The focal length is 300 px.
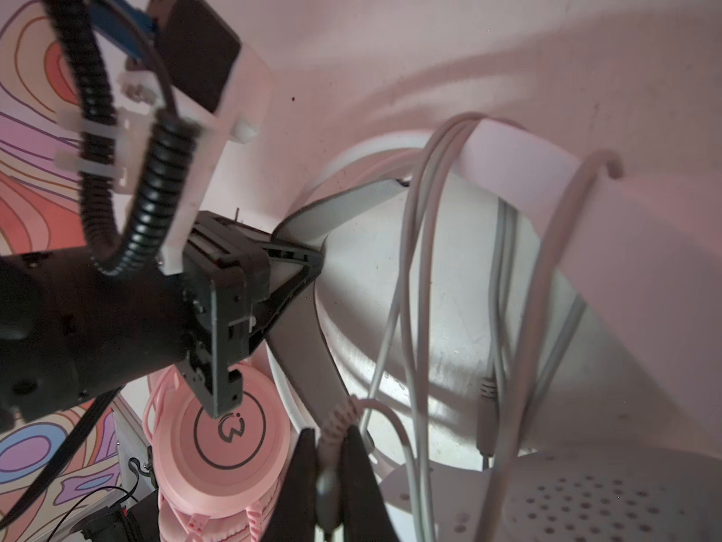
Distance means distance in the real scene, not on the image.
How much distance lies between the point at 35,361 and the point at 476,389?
0.629ft

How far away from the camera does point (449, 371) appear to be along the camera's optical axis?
17.9 centimetres

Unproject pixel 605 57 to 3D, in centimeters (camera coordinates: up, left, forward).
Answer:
(7.4, -9.0, 12.2)

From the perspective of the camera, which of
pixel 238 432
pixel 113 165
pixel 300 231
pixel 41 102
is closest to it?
pixel 113 165

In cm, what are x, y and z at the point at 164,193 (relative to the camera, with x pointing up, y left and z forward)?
(1.9, 5.3, 7.6)

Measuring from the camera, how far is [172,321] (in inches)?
4.77

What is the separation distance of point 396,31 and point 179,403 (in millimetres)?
261

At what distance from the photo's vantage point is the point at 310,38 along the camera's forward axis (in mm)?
187

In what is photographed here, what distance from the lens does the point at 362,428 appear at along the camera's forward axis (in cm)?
21.5

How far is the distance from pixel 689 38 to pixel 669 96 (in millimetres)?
16

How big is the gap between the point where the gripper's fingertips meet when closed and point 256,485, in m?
0.159

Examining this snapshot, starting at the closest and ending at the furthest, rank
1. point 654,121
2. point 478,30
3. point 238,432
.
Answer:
point 654,121 < point 478,30 < point 238,432

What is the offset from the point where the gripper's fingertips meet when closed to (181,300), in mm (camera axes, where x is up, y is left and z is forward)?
(38, 66, 30)

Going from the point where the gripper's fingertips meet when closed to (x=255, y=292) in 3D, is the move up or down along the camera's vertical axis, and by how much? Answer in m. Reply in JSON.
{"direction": "up", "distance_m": 0.042}

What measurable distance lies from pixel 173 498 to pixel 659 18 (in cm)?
32.6

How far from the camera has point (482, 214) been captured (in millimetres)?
154

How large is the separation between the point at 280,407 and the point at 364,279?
130mm

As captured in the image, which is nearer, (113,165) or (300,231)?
(113,165)

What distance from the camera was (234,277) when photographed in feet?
0.359

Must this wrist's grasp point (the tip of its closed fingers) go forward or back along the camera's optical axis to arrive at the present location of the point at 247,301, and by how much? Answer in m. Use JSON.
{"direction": "forward", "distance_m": 0.025}

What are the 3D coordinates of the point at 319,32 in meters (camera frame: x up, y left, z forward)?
(0.136, 0.026, 0.183)

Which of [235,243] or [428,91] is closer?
[235,243]

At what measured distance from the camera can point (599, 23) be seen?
0.121 metres

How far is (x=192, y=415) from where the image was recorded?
0.692ft

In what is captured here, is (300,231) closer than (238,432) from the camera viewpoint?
Yes

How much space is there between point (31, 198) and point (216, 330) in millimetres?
607

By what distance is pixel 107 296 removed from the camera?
0.350ft
